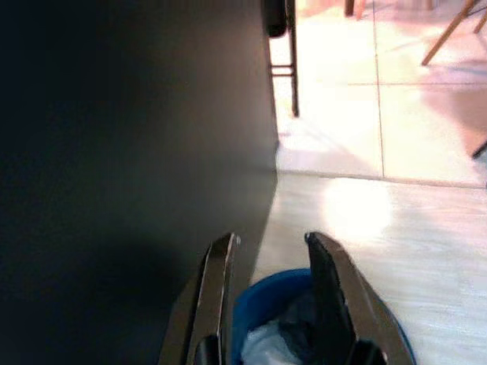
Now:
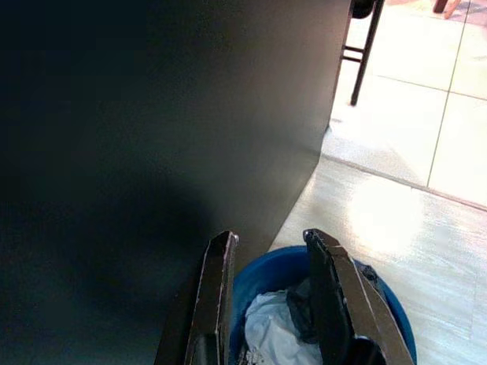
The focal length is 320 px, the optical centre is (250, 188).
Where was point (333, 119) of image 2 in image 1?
[281, 135]
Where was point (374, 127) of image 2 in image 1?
[320, 132]
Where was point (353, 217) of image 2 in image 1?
[324, 224]
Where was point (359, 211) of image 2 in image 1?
[329, 217]
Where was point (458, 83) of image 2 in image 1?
[384, 75]
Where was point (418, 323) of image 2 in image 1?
[411, 312]
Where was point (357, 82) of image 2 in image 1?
[294, 95]
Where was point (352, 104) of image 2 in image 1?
[296, 115]
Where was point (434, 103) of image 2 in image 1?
[369, 97]
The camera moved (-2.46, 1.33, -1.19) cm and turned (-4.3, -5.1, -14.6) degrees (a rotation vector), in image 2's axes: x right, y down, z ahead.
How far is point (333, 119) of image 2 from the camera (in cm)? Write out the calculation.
Match in image 1: (281, 135)
Lens distortion: small
Without the rotation = (281, 135) rotated by (4.3, 5.1, 14.6) degrees = (326, 123)
Parallax in x = 326 − 333 = -7 px, too small to triangulate
Estimated depth ≈ 106.4 cm
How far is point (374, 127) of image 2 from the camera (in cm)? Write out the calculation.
Match in image 1: (320, 132)
Lens distortion: small
Without the rotation = (320, 132) rotated by (4.3, 5.1, 14.6) degrees = (367, 129)
Parallax in x = 367 − 374 = -7 px, too small to triangulate
Estimated depth ≈ 104.6 cm
